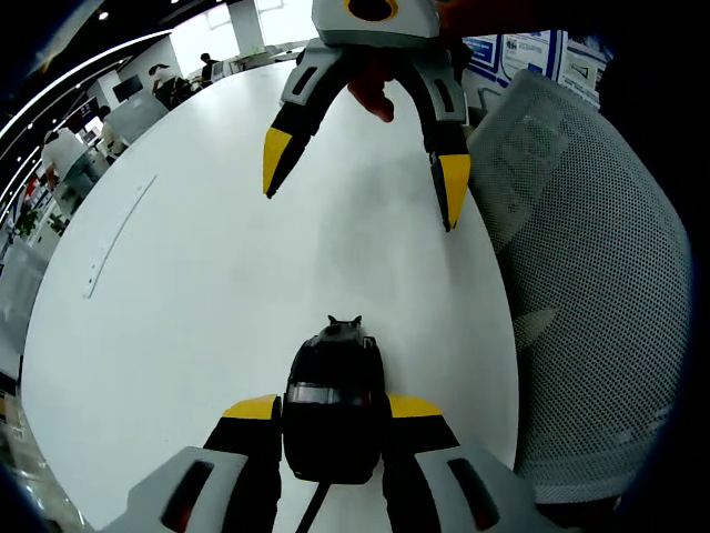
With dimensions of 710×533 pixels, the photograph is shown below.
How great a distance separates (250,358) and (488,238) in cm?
26.3

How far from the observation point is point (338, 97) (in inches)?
17.66

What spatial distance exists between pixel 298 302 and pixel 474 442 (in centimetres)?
18.8

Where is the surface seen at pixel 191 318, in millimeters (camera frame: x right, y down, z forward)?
(-149, 35, 197)

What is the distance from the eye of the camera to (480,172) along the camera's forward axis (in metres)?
0.259

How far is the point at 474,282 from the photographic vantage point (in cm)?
19.4

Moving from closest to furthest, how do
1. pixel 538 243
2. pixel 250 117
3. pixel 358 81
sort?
1. pixel 358 81
2. pixel 538 243
3. pixel 250 117

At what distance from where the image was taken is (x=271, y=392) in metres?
0.162

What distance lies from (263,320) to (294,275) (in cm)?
4.9

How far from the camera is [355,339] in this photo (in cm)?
11.1

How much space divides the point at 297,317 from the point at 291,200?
0.474 ft

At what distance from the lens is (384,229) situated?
229 millimetres

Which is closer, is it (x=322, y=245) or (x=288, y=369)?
(x=288, y=369)

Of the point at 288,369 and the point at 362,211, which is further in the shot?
the point at 362,211

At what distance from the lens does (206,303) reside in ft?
0.667

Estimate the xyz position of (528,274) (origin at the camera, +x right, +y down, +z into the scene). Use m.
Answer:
(0.194, -0.008, 0.188)

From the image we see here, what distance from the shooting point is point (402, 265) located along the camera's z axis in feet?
0.682
